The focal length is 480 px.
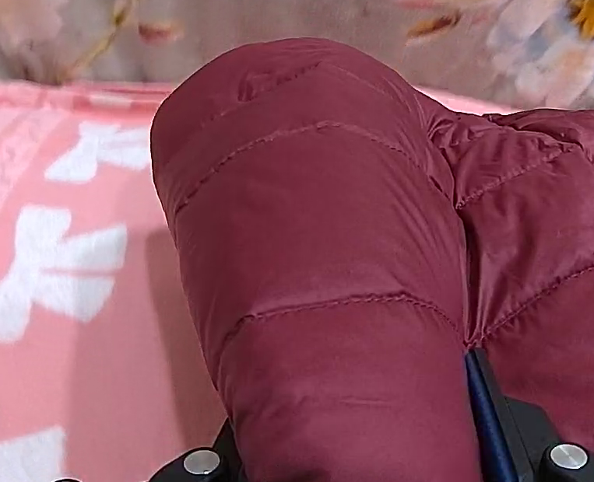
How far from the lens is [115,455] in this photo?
18.6cm

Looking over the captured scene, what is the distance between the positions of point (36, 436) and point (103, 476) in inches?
1.58

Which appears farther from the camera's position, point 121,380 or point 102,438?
point 121,380

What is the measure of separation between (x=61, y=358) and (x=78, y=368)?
0.012 meters

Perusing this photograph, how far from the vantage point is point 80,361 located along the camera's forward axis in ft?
0.739

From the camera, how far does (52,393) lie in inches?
8.14

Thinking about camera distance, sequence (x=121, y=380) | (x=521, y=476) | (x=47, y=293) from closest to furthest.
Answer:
(x=521, y=476)
(x=121, y=380)
(x=47, y=293)

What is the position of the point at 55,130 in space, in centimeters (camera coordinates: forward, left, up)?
(38.0, 21.6, 9.5)

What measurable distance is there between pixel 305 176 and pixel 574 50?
1.543 feet

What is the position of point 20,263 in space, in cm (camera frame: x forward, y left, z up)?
(27.2, 17.8, -1.3)

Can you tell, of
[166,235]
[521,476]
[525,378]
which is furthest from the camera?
[166,235]

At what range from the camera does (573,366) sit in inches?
4.37

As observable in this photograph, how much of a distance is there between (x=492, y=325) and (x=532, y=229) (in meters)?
0.039

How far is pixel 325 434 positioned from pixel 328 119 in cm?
10.9

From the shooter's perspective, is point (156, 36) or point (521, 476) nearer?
point (521, 476)

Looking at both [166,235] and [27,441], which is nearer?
[27,441]

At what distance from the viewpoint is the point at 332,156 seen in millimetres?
146

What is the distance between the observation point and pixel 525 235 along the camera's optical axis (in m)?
0.141

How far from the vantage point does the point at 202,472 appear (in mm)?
78

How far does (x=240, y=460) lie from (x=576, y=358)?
0.091 metres

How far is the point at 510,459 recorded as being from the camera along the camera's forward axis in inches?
3.07

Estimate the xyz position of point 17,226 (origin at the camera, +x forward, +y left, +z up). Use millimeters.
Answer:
(293, 195, 10)

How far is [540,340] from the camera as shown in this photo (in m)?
0.119
